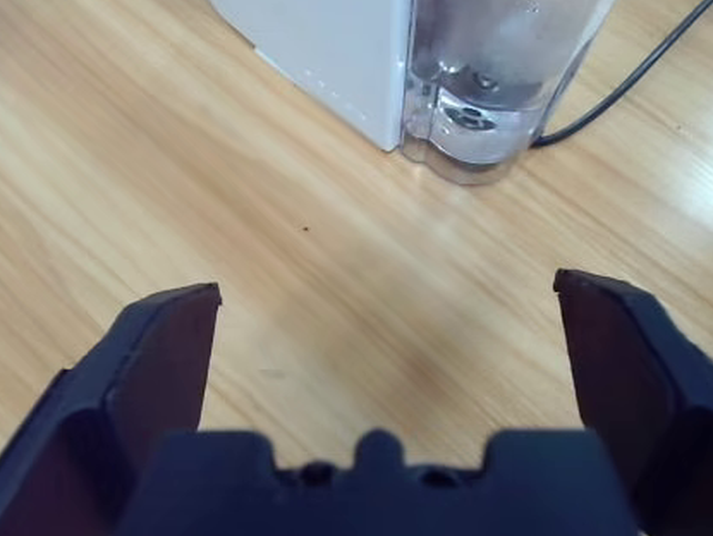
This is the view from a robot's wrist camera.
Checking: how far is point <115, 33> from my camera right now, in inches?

15.0 in

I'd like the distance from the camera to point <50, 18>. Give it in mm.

388 mm

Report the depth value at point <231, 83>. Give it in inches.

14.3 in

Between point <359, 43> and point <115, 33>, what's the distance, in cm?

20.7 cm

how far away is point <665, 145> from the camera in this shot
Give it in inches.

13.3 in

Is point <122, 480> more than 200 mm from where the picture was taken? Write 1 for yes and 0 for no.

0

